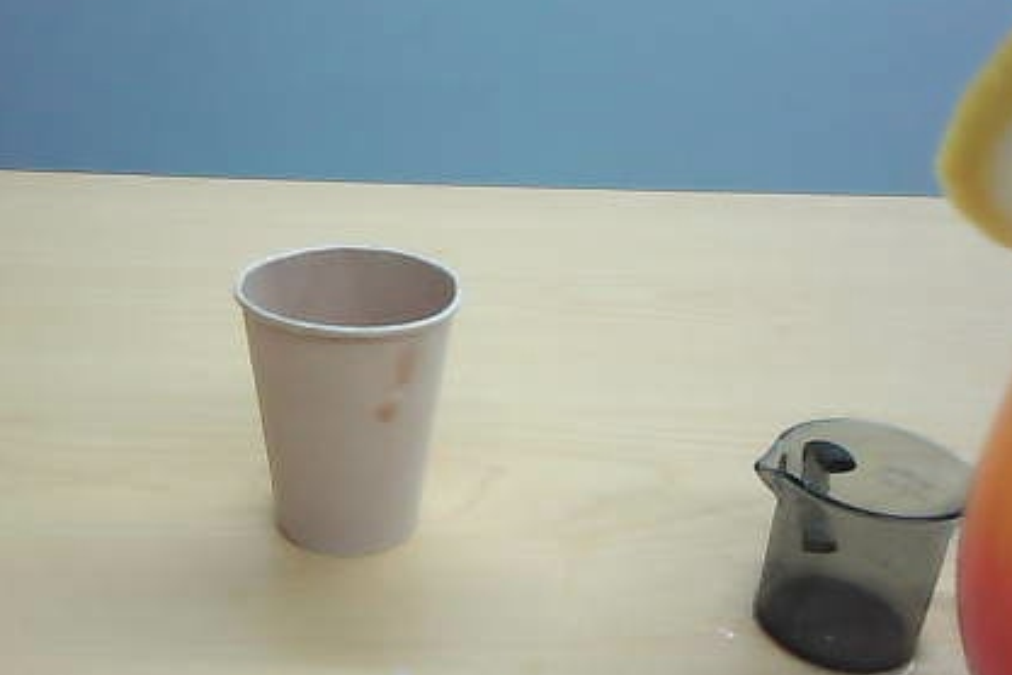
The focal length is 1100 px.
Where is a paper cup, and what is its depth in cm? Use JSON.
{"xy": [353, 341], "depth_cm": 34.2}
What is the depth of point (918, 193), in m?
0.790
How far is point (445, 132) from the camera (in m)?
0.771
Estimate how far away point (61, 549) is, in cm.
38.9
